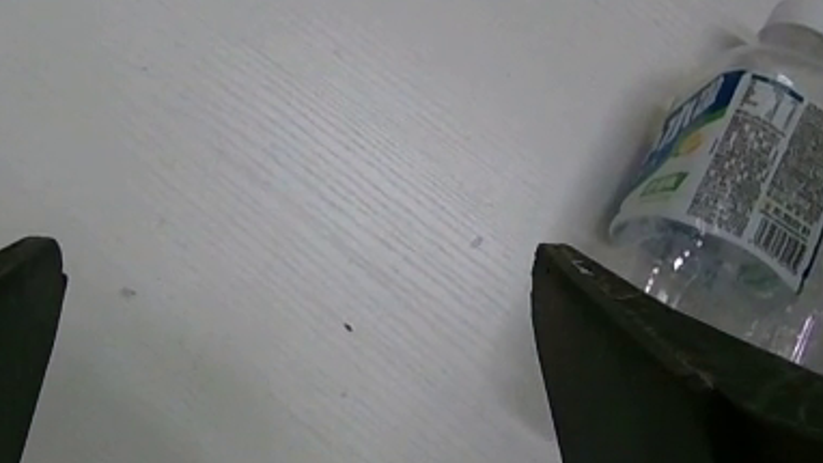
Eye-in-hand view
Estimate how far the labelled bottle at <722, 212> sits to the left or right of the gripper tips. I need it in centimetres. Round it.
right 15 centimetres
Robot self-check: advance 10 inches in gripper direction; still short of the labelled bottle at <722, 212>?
no
